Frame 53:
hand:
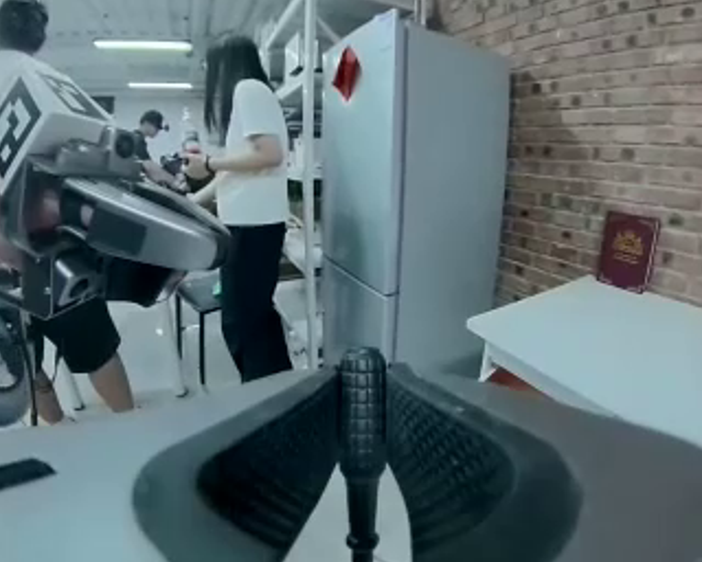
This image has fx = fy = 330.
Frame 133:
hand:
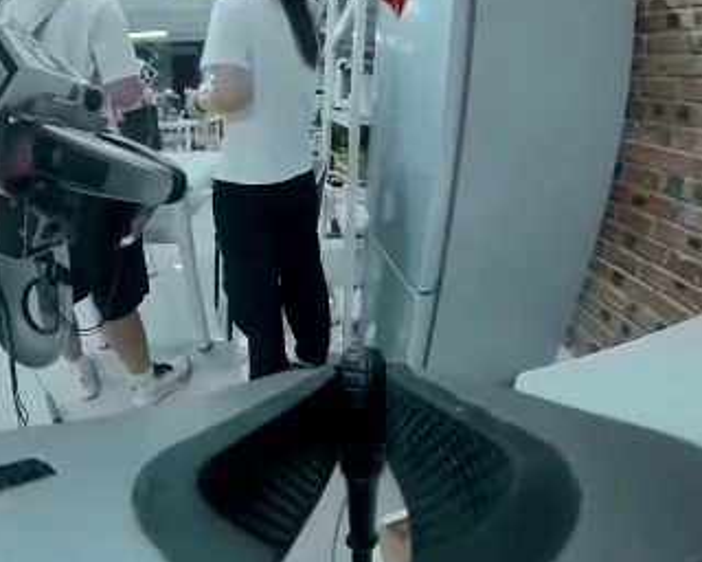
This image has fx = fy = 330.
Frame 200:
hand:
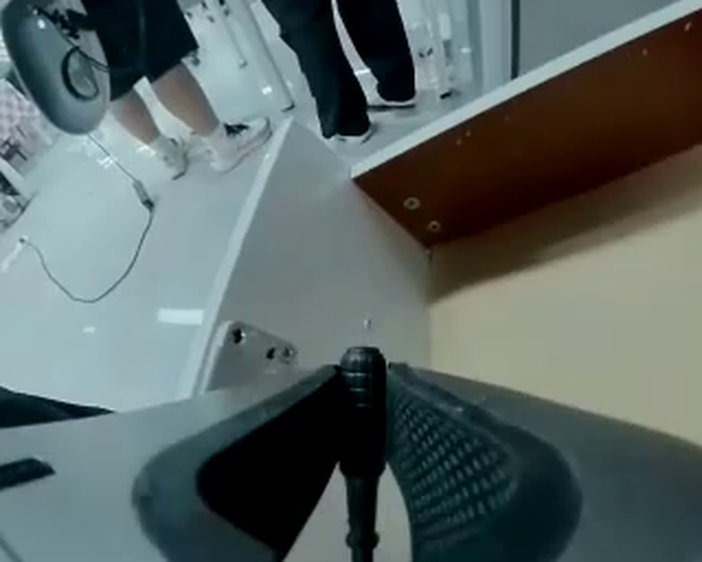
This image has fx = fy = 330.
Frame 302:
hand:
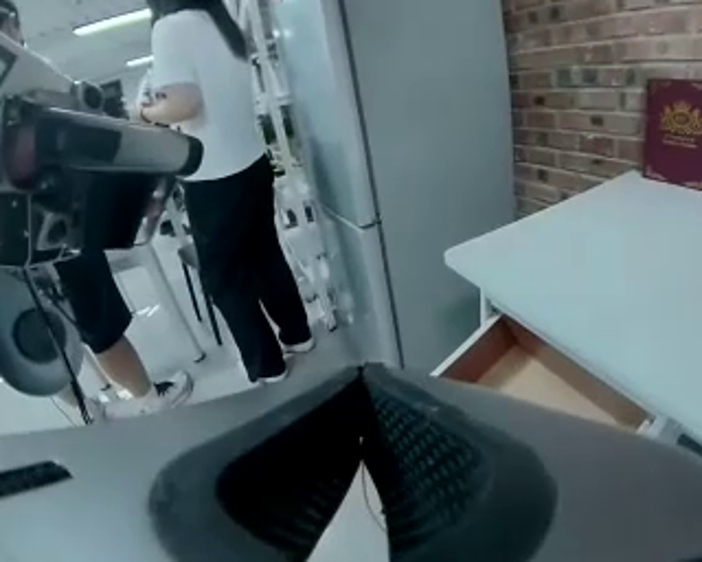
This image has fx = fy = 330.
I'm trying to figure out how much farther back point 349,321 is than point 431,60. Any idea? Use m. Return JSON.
{"estimate_m": 0.648}
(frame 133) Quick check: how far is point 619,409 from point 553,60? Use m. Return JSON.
{"estimate_m": 0.647}
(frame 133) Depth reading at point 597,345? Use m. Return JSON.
{"estimate_m": 0.889}
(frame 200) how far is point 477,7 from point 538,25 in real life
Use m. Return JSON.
{"estimate_m": 0.103}
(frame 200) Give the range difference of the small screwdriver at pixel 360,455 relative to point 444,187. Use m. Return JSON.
{"estimate_m": -0.084}
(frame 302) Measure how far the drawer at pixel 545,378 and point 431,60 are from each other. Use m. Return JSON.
{"estimate_m": 0.727}
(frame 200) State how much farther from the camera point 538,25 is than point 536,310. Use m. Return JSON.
{"estimate_m": 0.177}
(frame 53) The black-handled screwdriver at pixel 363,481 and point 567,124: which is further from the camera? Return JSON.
{"estimate": "point 567,124"}
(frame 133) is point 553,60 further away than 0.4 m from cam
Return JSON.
{"estimate": true}
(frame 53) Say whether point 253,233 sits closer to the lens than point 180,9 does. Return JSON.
{"estimate": true}
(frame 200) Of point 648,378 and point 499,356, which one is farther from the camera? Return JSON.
{"estimate": "point 499,356"}
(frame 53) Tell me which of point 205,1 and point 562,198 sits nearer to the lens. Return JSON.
{"estimate": "point 562,198"}
